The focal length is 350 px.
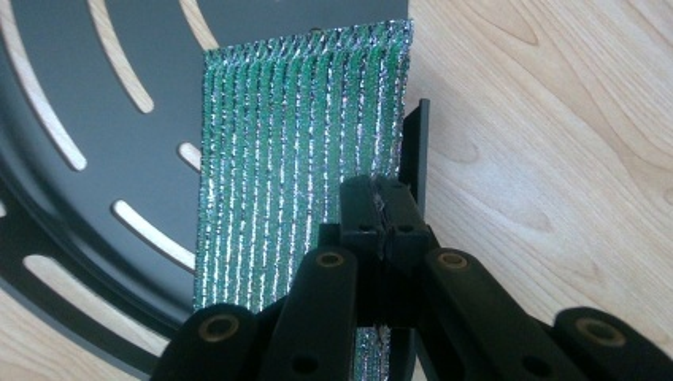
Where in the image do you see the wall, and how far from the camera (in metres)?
(416, 159), 0.110 metres

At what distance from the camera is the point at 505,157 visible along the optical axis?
16.8 centimetres

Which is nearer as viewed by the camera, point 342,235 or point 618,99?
point 342,235

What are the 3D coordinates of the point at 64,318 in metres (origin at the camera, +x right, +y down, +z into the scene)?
(-0.096, 0.046, 0.122)

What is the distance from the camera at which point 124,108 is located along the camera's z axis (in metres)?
0.158

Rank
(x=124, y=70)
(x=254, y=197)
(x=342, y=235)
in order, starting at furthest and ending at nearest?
(x=124, y=70) > (x=254, y=197) > (x=342, y=235)

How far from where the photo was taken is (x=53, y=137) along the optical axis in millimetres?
156

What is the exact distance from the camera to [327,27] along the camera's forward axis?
16.2cm

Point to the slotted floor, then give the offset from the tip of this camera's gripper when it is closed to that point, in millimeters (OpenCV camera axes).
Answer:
(96, 159), offset (-119, -21, 45)

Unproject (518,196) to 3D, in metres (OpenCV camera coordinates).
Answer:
(0.089, 0.003, 0.169)

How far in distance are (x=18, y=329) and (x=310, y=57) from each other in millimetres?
178

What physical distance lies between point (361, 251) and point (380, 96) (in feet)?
0.180

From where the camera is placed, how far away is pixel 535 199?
16.9 centimetres

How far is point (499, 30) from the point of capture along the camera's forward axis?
0.167m

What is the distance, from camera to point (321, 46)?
0.117 meters

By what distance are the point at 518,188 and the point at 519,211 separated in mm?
12

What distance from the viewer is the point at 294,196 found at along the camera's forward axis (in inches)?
5.03

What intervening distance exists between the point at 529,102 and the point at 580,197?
5.4 cm

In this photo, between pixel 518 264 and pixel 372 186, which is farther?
pixel 518 264
